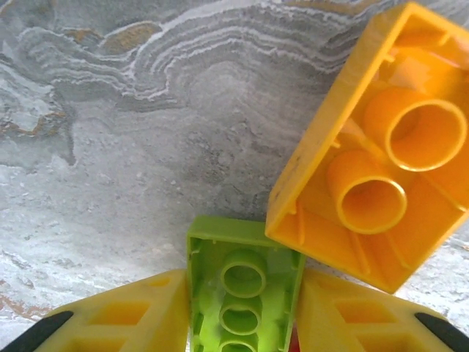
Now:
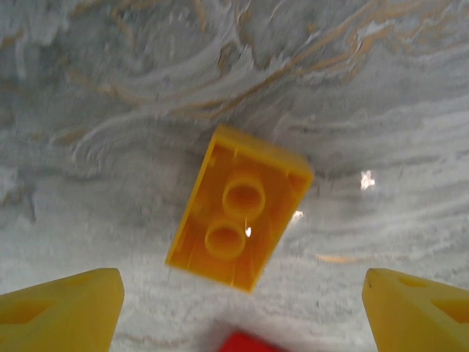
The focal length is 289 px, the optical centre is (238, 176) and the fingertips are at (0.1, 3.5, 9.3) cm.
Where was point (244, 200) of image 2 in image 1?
[416, 135]
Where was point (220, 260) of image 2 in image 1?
[356, 233]
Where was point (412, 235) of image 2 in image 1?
out of view
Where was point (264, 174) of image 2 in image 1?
[461, 92]
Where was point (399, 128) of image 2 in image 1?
out of view
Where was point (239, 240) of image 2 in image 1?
[396, 204]
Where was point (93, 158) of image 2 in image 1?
[159, 73]
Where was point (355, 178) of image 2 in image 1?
out of view
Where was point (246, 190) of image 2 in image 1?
[428, 117]
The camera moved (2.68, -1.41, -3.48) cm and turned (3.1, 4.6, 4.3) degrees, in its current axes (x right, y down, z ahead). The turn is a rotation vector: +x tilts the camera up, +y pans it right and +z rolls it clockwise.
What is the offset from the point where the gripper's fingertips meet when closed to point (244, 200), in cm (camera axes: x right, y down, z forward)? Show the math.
In image 1: (416, 135)
Lens distortion: small
Without the rotation = (416, 135) rotated by (-3.1, -4.6, -4.3) degrees = (382, 141)
Shift in x = 382 - 244 = 138 px
Pixels from centre = 382 - 238 = 144 px
Depth = (focal length * move right - pixels from centre * move ahead) / shift = (289 * 2.68 - 144 * (-3.48)) / 138 = (774.52 - (-501.12)) / 138 = 1275.64 / 138 = 9.2 cm
Right of the camera = (x - centre x) * depth / focal length = (244 - 238) * 9.2 / 289 = 0.2 cm
Down from the camera = (y - centre y) * depth / focal length = (200 - 176) * 9.2 / 289 = 0.8 cm
Offset = (right, down, depth) - fingertips = (0.2, 0.8, 9.2) - (0.1, 3.5, 9.3) = (0.1, -2.7, -0.1) cm
Between the fingers? no
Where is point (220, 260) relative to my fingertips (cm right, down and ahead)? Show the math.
In image 1: (356, 233)
Lens distortion: small
Without the rotation = (356, 233) rotated by (-3.1, -4.6, -4.3) degrees = (335, 239)
Shift in x = 335 - 220 = 115 px
Pixels from centre = 335 - 238 = 97 px
Depth = (focal length * move right - pixels from centre * move ahead) / shift = (289 * 2.68 - 97 * (-3.48)) / 115 = (774.52 - (-337.56)) / 115 = 1112.08 / 115 = 9.7 cm
Right of the camera = (x - centre x) * depth / focal length = (220 - 238) * 9.7 / 289 = -0.6 cm
Down from the camera = (y - centre y) * depth / focal length = (260 - 176) * 9.7 / 289 = 2.8 cm
Offset = (right, down, depth) - fingertips = (-0.6, 2.8, 9.7) - (0.1, 3.5, 9.3) = (-0.7, -0.7, 0.4) cm
Between the fingers? maybe
